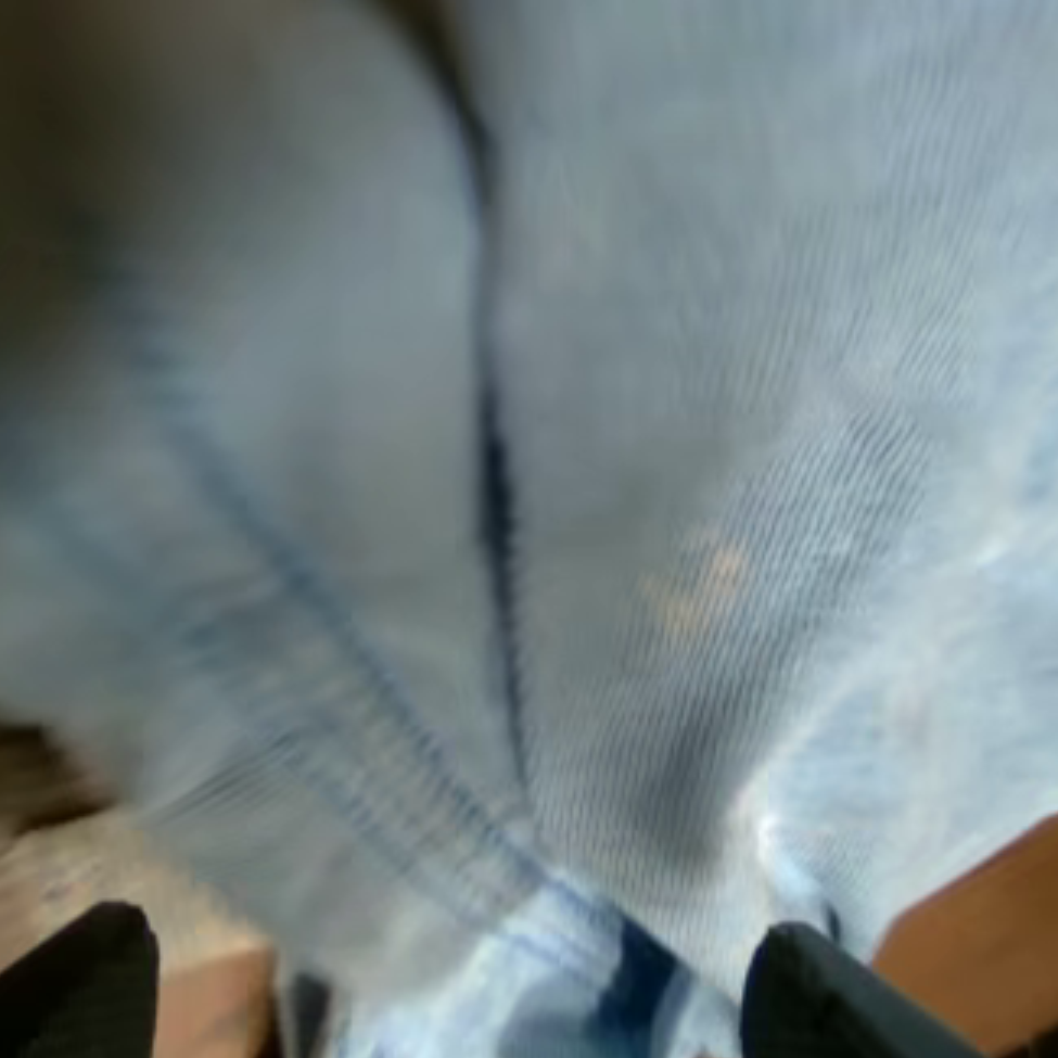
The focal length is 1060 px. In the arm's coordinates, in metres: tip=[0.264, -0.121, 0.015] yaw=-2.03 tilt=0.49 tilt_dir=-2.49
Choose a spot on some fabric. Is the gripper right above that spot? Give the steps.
Fabric: pixel (525, 483)
Where the gripper would land: (344, 761)
Offset right in the picture: about 0.010 m
Offset up in the picture: about 0.043 m
Picture right, in the arm's axes = (cos(yaw), sin(yaw)) = (cos(-2.03), sin(-2.03)) = (-0.443, -0.896)
Picture up, in the arm's axes = (-sin(yaw), cos(yaw)) = (0.896, -0.443)
Move = offset right * picture right + offset up * picture up = 0.010 * (-0.443, -0.896) + 0.043 * (0.896, -0.443) = (0.034, -0.028) m
New position = tip + move = (0.264, -0.121) + (0.034, -0.028) = (0.298, -0.149) m
Distance to move = sqrt(0.034^2 + (-0.028)^2) = 0.044 m
Lined up (within 0.02 m)? 0.044 >= 0.02, so no
